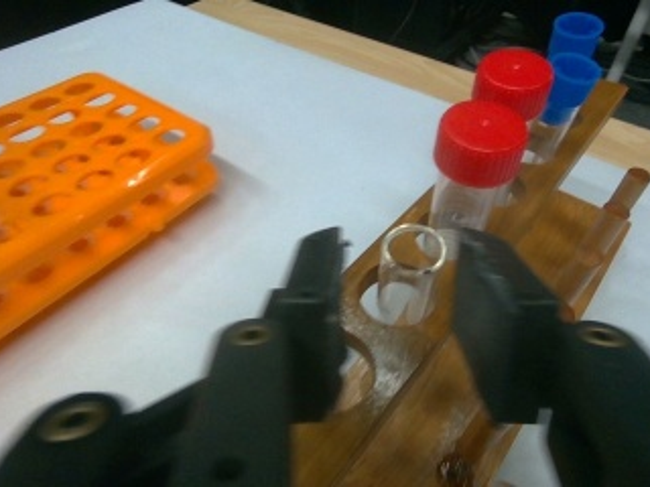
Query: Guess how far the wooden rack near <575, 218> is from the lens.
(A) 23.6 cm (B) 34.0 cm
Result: (A) 23.6 cm
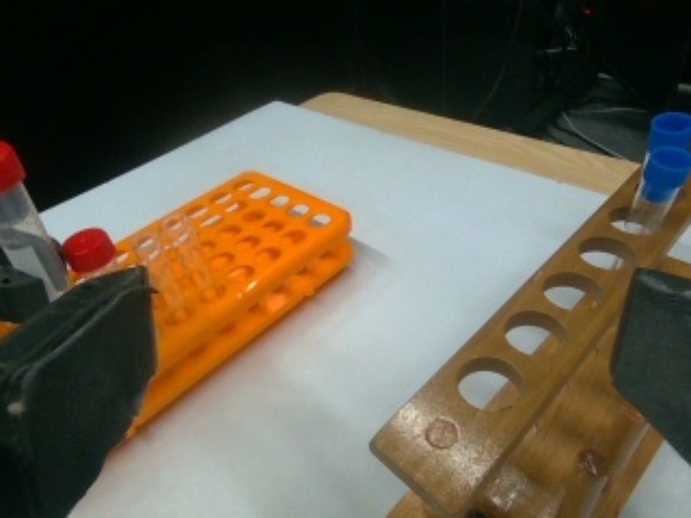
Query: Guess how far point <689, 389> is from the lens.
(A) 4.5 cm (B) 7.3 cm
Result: (B) 7.3 cm
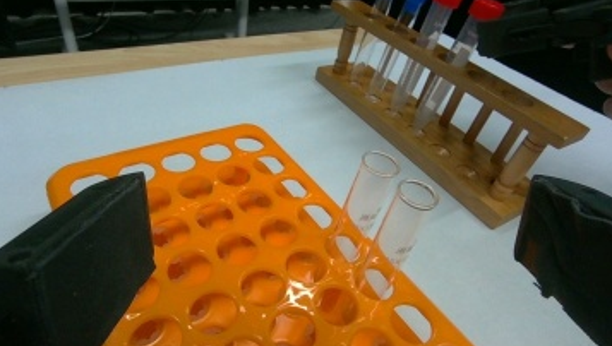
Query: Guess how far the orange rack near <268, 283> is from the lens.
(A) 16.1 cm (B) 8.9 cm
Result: (A) 16.1 cm
